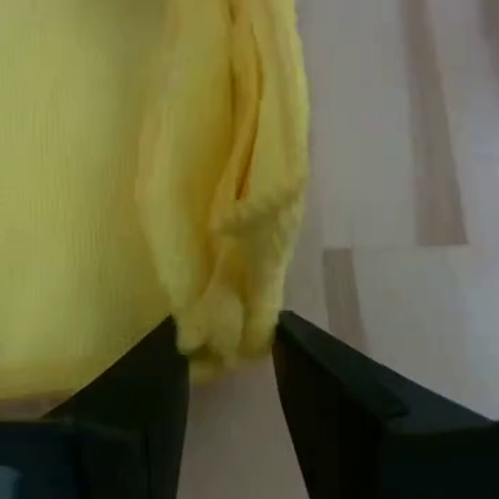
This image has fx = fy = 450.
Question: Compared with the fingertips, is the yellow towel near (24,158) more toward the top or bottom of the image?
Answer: Top.

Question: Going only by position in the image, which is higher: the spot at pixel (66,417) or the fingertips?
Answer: The fingertips.

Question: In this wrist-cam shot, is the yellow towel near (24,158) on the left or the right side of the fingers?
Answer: Left.

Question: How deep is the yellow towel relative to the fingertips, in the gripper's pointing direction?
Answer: Approximately 3cm.

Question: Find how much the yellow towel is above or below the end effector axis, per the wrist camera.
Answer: Up 4cm.

